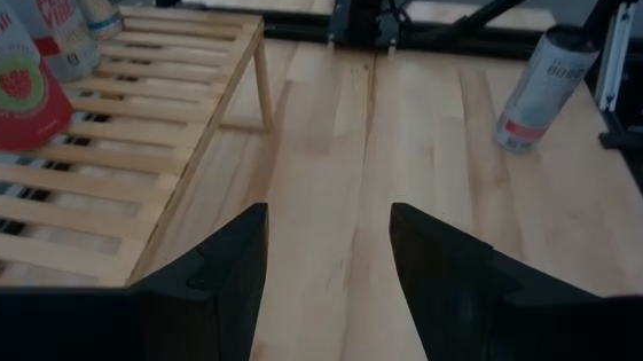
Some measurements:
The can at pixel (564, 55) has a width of 0.055 m.
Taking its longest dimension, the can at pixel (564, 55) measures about 0.158 m.
